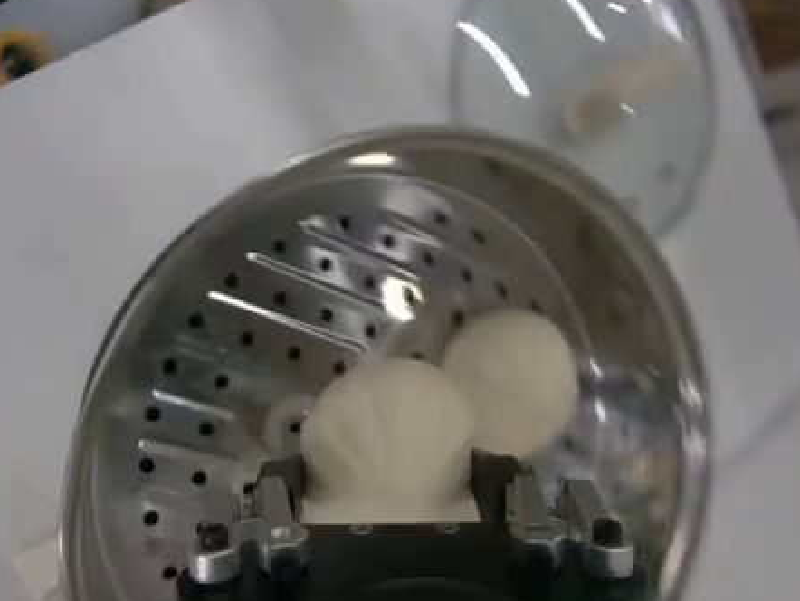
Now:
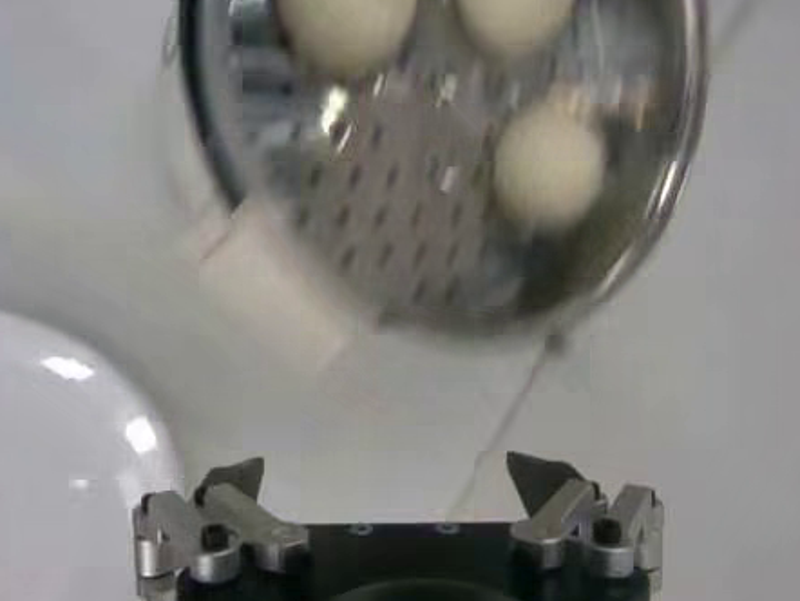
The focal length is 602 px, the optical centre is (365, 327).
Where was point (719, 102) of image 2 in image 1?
[737, 493]
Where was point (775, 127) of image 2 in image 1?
[791, 555]
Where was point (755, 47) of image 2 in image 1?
[788, 448]
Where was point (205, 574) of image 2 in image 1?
on the gripper
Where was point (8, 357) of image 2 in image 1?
out of view
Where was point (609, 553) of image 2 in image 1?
on the gripper
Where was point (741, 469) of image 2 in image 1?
out of view
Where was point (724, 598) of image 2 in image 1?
out of view
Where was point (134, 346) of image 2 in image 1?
out of view
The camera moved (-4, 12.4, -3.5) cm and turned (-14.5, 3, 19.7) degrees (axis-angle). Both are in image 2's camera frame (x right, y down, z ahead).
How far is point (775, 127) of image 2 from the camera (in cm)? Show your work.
In image 1: (791, 555)
Lens distortion: small
With the camera's turn undone = (791, 555) rotated by (14.5, -3, -19.7) degrees = (757, 253)
Parallax in y = 253 - 127 = 126 px
Pixels from centre = 253 - 327 = -74 px
Depth = (focal length · move down - pixels from centre · move ahead) / parallax = (602 · 12.4 - (-74) · (-3.5)) / 126 = (7464.8 - 259) / 126 = 7205.8 / 126 = 57.2 cm
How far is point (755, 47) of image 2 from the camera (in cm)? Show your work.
In image 1: (788, 448)
Lens distortion: small
With the camera's turn undone = (788, 448) rotated by (14.5, -3, -19.7) degrees = (737, 155)
Parallax in y = 155 - 47 = 108 px
Pixels from centre = 155 - 327 = -172 px
Depth = (focal length · move down - pixels from centre · move ahead) / parallax = (602 · 12.4 - (-172) · (-3.5)) / 108 = (7464.8 - 602) / 108 = 6862.8 / 108 = 63.5 cm
